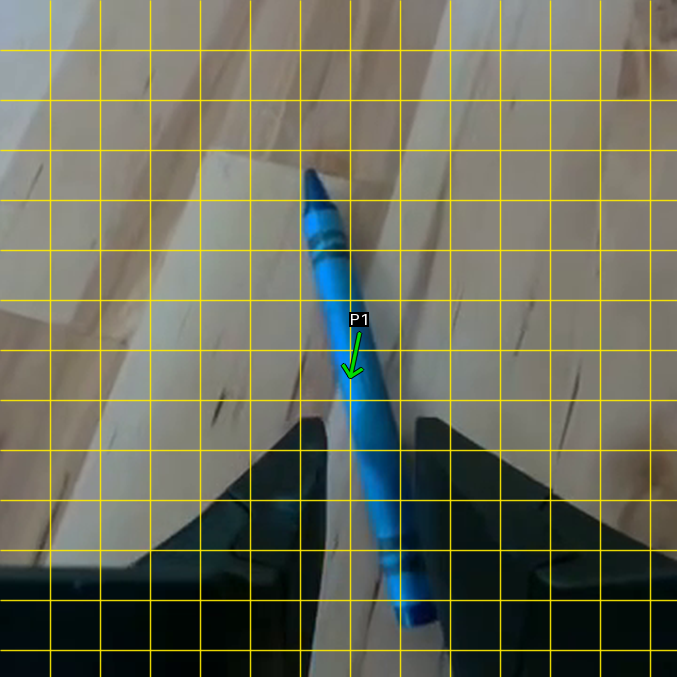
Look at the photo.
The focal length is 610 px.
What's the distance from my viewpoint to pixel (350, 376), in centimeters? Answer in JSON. {"value_cm": 11.8}
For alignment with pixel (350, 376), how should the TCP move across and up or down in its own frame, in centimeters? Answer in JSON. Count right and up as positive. {"right_cm": -0.4, "up_cm": 0.9}
